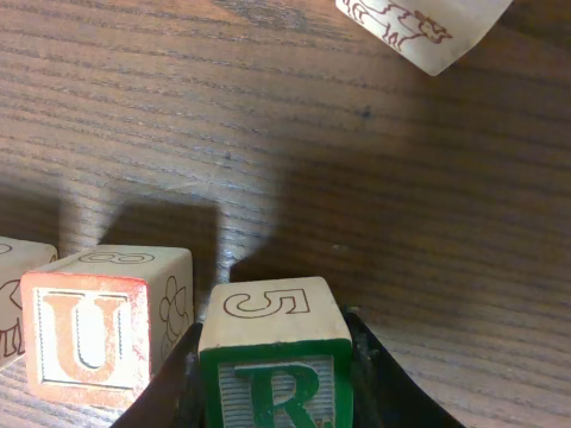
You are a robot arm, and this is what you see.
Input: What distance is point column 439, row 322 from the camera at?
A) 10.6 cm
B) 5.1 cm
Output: A
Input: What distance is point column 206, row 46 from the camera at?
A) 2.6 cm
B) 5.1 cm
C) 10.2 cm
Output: C
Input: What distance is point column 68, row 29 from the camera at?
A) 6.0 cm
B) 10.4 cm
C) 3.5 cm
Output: B
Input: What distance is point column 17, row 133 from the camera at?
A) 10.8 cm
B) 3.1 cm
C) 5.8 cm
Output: A
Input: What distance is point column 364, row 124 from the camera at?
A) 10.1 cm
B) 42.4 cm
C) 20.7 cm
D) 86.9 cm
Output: A
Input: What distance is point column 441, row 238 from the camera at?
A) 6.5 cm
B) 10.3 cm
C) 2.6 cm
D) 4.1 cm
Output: B
